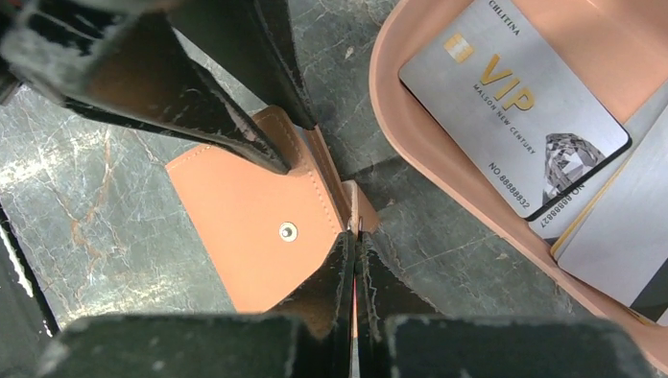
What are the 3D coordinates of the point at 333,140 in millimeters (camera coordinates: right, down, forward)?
(0, -23, 201)

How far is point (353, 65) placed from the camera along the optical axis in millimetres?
193

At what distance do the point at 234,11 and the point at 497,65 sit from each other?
11.1 cm

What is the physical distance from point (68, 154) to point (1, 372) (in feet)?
0.504

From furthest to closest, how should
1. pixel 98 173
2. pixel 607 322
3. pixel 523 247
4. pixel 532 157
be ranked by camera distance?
pixel 98 173
pixel 532 157
pixel 523 247
pixel 607 322

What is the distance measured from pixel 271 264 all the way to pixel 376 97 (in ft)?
0.290

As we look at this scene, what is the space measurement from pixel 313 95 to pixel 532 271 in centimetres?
13.2

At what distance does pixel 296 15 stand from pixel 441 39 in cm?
6.9

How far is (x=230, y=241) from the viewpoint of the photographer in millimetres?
191

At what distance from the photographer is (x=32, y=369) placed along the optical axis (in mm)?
268

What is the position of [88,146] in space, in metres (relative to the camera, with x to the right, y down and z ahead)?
(-0.133, -0.023, 0.234)

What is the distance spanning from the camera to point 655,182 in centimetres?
16.1

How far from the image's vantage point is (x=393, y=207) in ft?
0.651

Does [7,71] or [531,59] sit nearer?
[7,71]

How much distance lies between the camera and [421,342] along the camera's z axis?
0.104 ft

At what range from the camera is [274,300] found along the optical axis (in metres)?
0.191

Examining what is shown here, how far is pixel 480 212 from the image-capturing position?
0.482 ft

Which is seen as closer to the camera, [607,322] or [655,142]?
[607,322]

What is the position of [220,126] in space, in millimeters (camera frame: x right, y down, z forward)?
(-33, -18, 123)

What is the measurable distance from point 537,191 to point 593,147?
0.093 feet

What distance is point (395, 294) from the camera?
0.287ft

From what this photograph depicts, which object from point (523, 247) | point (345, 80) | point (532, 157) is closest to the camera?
point (523, 247)

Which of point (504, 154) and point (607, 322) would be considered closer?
point (607, 322)
